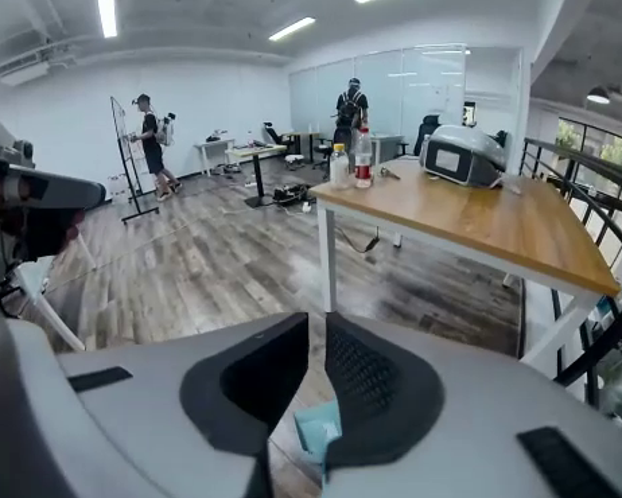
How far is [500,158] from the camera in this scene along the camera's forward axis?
626 millimetres

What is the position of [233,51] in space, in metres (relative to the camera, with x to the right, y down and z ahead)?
(-1.885, -4.448, 3.233)

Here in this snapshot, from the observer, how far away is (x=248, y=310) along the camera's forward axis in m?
1.284

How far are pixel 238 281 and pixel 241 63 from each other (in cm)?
549.7

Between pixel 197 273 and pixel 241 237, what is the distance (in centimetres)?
59.4

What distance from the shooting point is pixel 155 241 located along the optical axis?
6.637ft

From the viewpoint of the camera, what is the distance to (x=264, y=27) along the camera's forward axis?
3219 mm

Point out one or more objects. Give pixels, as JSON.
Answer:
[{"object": "dustpan", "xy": [318, 430]}]

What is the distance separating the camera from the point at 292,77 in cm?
449.5

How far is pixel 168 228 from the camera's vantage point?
2.273 meters

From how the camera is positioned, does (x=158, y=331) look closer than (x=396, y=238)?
Yes

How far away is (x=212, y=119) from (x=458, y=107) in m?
5.231

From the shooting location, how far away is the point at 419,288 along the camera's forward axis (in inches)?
51.57

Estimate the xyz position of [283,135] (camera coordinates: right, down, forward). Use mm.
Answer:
(-776, -3039, 4923)

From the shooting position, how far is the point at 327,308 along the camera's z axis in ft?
3.913

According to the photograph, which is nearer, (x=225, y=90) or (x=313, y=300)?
(x=313, y=300)

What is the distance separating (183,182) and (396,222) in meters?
4.875

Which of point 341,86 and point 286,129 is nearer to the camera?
point 341,86
